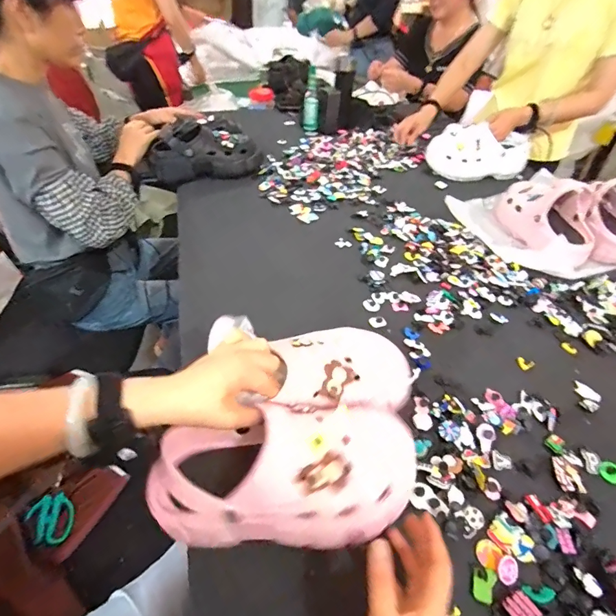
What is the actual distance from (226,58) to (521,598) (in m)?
2.358

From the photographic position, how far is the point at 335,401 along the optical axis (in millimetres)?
405

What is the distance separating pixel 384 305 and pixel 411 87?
1366 millimetres

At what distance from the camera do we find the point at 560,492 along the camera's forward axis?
46.3 centimetres

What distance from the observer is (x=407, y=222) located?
2.887ft

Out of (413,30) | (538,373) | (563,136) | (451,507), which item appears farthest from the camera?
(413,30)

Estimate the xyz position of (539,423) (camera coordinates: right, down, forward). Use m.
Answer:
(0.307, 0.153, 0.527)

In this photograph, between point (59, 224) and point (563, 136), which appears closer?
point (59, 224)

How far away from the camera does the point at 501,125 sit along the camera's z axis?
103.9cm

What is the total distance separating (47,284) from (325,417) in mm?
909

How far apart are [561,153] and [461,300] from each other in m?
0.863

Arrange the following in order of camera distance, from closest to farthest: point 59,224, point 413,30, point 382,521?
point 382,521 → point 59,224 → point 413,30

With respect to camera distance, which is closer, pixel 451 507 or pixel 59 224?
pixel 451 507

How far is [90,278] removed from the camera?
1.018 meters

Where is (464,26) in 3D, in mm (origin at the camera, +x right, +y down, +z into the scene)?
(648, -1164, 1642)

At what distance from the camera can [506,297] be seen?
0.711 m

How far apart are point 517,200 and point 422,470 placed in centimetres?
66.1

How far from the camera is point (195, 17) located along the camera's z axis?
2091 mm

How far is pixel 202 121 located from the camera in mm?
1063

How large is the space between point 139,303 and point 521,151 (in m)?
1.109

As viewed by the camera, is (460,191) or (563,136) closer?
(460,191)

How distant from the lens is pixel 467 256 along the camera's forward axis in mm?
790

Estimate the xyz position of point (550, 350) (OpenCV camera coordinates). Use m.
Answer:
(0.387, 0.068, 0.634)
